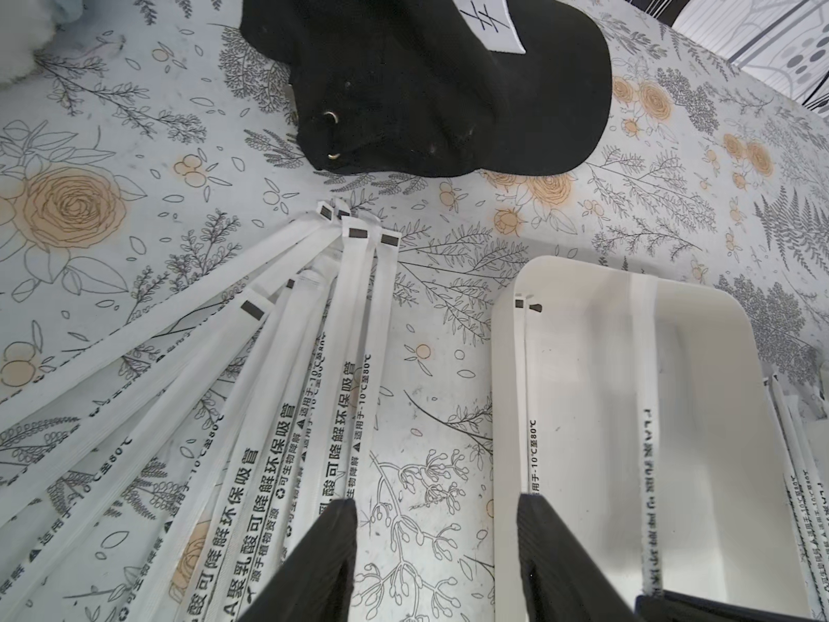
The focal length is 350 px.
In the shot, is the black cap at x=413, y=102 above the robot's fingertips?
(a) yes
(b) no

(a) yes

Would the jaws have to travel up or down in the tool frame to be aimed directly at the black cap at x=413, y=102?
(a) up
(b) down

(a) up

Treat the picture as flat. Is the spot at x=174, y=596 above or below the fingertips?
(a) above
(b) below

(b) below

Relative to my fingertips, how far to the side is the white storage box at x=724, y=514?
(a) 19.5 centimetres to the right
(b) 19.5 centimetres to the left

(a) 19.5 centimetres to the right

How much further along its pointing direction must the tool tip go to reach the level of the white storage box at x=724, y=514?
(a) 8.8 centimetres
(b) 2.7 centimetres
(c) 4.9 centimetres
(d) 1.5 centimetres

(a) 8.8 centimetres

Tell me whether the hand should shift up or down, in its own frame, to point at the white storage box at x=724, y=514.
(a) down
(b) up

(a) down

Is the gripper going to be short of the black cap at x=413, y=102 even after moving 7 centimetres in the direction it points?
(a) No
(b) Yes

(b) Yes

